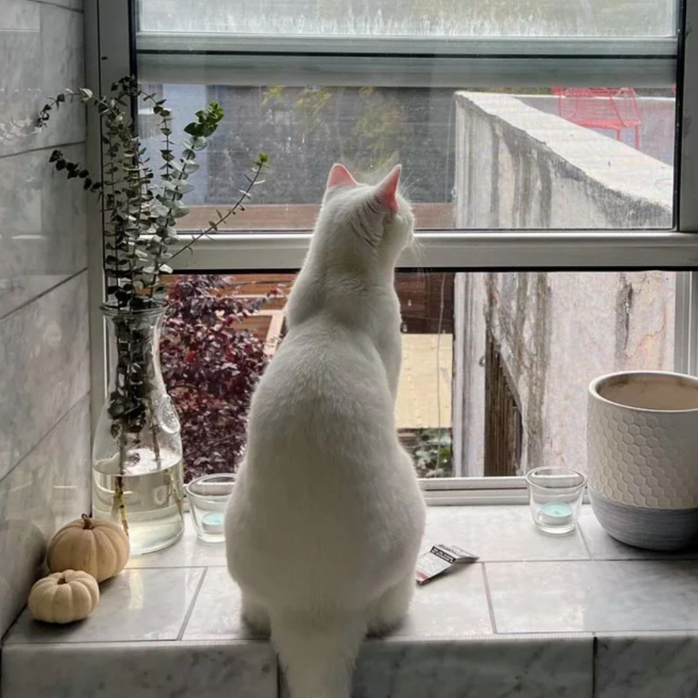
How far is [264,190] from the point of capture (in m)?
1.74

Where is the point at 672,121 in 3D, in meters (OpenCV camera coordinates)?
(0.52, -0.37, 1.73)

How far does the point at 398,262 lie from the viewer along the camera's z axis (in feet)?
5.68

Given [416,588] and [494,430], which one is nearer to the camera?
[416,588]

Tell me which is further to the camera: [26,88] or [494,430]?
[494,430]

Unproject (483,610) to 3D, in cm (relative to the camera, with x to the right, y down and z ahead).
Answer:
(19, 36, 146)

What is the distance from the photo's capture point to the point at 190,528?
69.0 inches

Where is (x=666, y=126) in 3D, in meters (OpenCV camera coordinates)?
(0.52, -0.36, 1.73)

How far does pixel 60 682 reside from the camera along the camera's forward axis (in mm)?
1368

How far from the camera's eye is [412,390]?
5.96ft

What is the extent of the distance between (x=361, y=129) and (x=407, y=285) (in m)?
0.26

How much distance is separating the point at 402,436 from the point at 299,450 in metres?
0.56

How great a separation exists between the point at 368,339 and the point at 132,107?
587 millimetres

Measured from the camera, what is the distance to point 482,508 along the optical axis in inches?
71.5

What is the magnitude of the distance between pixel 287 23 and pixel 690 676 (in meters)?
1.13

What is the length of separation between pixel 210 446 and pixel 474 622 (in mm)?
587

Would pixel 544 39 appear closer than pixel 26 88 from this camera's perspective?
No

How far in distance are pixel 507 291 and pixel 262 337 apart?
0.41m

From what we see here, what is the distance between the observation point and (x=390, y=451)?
137 centimetres

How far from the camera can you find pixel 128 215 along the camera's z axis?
1561mm

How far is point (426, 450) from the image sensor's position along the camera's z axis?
1.83 m
